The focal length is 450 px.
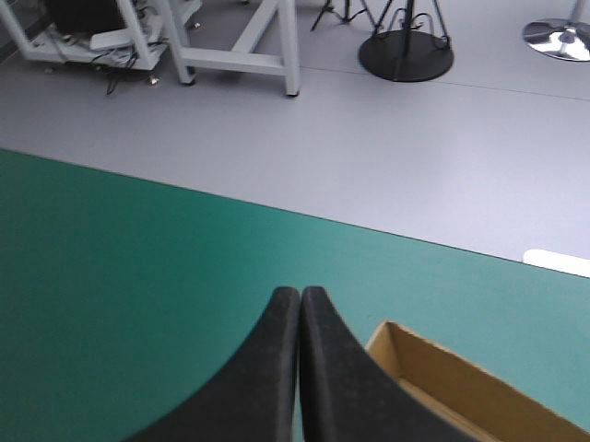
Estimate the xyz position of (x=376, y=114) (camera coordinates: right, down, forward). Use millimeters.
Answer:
(337, -348, 1861)

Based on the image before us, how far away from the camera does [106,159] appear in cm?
178.5

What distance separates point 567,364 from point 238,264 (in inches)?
16.37

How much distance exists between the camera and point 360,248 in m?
0.64

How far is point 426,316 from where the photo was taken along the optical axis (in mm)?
568

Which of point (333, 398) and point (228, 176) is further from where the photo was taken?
point (228, 176)

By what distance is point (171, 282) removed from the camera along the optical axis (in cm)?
62.8

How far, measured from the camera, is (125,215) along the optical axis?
2.361 ft

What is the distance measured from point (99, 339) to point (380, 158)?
4.211ft

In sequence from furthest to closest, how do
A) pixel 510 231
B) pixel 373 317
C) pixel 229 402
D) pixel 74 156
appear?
1. pixel 74 156
2. pixel 510 231
3. pixel 373 317
4. pixel 229 402

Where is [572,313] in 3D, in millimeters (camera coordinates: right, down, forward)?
(338, 138, 557)

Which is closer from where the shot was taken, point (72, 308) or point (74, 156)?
point (72, 308)

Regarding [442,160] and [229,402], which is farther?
[442,160]

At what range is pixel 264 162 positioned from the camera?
170.9 cm

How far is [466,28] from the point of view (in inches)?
88.96

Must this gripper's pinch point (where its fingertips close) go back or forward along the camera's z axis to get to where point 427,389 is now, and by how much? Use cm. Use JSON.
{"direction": "forward", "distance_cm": 37.5}

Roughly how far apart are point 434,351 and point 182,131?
63.35 inches

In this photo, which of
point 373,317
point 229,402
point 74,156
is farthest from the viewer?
point 74,156

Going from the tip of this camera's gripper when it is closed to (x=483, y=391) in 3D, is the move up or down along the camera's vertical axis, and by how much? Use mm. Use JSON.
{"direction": "down", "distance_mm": 147}

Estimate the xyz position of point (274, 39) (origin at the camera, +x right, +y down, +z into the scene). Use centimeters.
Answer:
(-9.9, -80.6, 229.1)

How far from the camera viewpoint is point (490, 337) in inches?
21.43

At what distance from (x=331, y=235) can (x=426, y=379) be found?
0.24m

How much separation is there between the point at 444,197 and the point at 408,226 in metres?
0.18

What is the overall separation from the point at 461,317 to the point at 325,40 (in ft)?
6.46

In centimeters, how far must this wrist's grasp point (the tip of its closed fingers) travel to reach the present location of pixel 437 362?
37.4

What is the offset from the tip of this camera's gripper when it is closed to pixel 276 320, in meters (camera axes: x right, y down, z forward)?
(-0.005, -0.006, -0.025)

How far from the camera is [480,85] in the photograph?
1937mm
